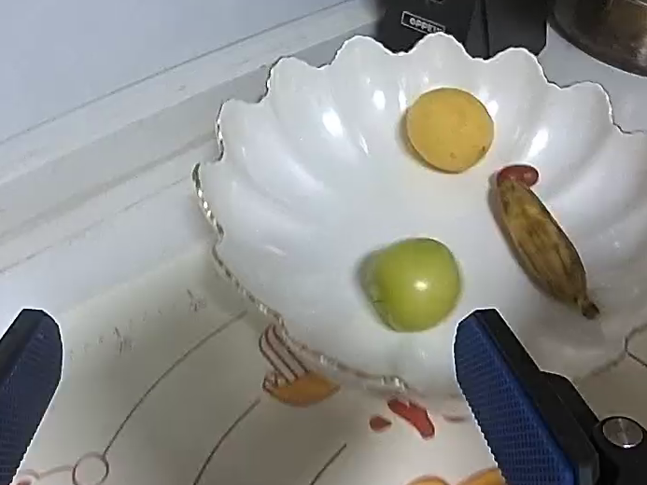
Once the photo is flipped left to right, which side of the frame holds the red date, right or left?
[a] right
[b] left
b
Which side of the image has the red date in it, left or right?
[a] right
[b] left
a
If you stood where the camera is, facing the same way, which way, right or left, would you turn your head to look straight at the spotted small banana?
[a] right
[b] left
a
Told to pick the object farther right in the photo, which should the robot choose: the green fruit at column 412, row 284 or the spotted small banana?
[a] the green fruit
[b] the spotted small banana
b
